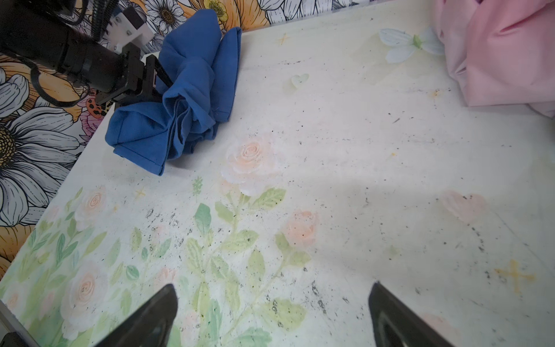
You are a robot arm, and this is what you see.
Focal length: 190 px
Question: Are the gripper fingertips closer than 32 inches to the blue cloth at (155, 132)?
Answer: Yes.

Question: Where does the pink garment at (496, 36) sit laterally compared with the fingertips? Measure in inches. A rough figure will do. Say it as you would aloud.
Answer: Eight inches right.

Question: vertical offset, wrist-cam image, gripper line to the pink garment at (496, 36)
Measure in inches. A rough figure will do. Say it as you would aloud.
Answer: Five inches up.

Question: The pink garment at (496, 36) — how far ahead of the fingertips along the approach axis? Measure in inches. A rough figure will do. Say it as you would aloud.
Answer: Six inches.

